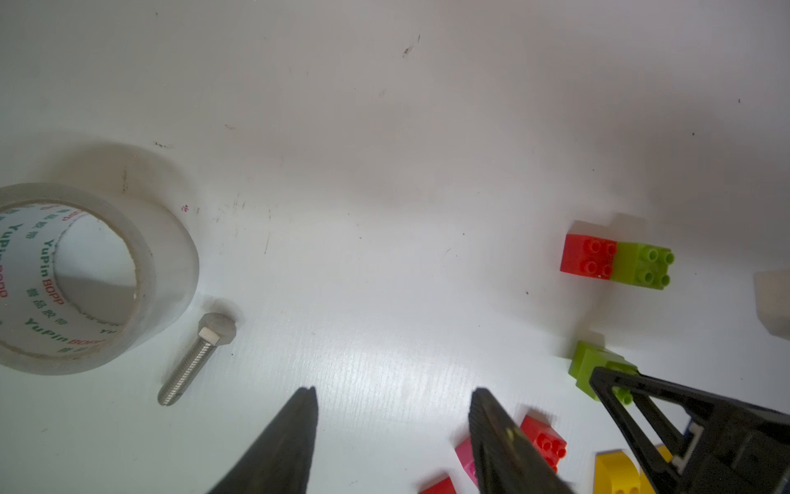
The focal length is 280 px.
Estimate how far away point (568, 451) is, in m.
0.263
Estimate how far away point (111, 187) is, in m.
0.184
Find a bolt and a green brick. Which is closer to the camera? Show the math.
Bolt: pixel (215, 326), depth ≈ 18.5 cm
Green brick: pixel (640, 266), depth ≈ 22.2 cm
Depths: 18.5 < 22.2
Answer: bolt
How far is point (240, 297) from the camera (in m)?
0.203
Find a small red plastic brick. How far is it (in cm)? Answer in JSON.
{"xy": [588, 252], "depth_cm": 23.2}
